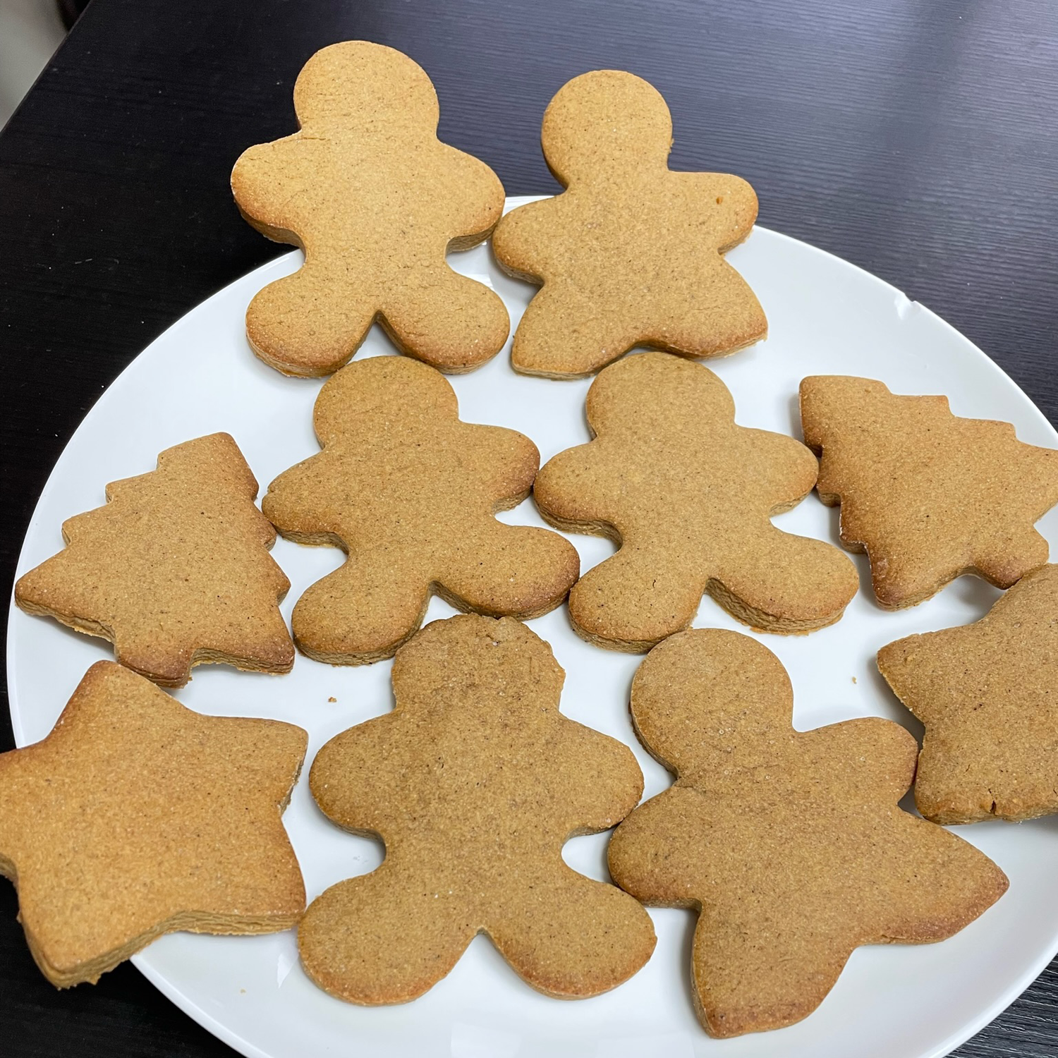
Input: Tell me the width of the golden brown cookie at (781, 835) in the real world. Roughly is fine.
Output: I'd estimate 9 cm.
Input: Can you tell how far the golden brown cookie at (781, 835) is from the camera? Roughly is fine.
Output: Depth: 39 cm.
